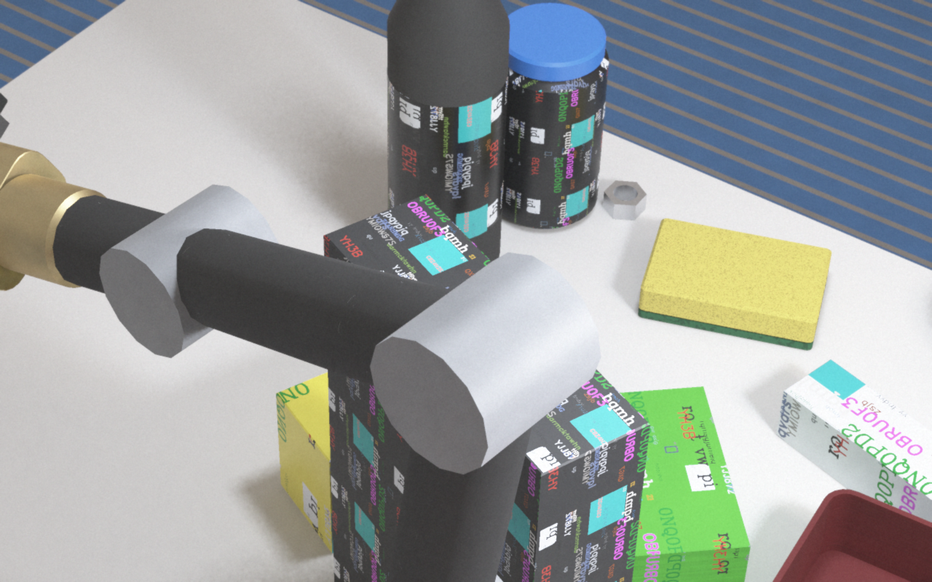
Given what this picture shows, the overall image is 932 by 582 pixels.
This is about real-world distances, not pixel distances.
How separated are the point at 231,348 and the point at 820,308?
381 millimetres

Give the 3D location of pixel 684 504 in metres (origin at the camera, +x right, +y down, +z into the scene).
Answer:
(0.120, 0.118, 1.170)

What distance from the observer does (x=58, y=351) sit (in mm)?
1352

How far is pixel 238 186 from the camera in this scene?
4.844ft

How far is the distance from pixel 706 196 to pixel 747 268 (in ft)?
0.36

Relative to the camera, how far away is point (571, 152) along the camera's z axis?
55.14 inches

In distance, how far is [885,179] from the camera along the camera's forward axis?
2.54 metres

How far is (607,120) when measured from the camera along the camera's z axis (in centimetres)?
260.8

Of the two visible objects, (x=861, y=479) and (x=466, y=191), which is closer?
(x=861, y=479)

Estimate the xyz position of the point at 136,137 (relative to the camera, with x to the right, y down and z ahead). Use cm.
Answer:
(-23.5, -11.0, 151.4)

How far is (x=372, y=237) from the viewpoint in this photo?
3.394 ft

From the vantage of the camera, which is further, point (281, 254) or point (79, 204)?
point (79, 204)

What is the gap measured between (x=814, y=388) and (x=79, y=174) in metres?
0.54

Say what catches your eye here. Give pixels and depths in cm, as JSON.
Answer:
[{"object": "nut", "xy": [628, 206], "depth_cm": 145.0}, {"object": "box", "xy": [686, 495], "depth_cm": 117.5}]

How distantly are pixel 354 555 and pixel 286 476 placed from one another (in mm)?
105

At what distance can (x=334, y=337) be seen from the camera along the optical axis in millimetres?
853

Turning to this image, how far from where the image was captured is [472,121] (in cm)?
131.5

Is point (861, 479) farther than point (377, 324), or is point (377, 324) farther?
point (861, 479)
